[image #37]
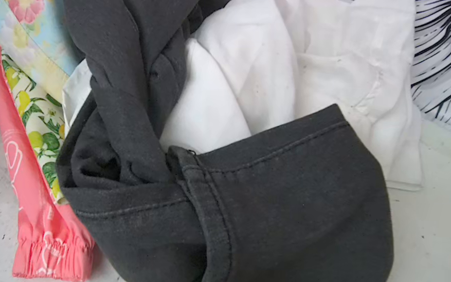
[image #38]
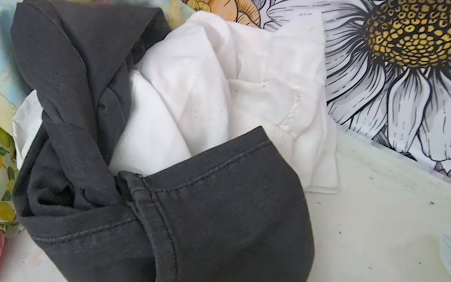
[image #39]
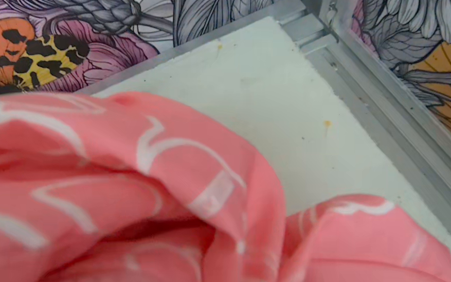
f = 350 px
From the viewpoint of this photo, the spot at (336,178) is 24.7cm away.
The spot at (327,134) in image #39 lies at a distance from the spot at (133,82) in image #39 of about 16.3cm.
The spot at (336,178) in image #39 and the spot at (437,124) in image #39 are 13.5cm apart.
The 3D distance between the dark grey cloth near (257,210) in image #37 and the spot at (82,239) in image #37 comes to 15.8cm.
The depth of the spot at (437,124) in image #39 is 32.4cm.
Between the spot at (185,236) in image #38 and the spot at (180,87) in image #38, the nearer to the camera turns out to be the spot at (185,236) in image #38.
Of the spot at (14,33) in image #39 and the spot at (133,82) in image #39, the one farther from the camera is the spot at (133,82) in image #39.
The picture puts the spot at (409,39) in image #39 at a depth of 31.8cm.
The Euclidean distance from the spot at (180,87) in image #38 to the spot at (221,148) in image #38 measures 7.2cm.
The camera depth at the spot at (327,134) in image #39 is 26.4cm.
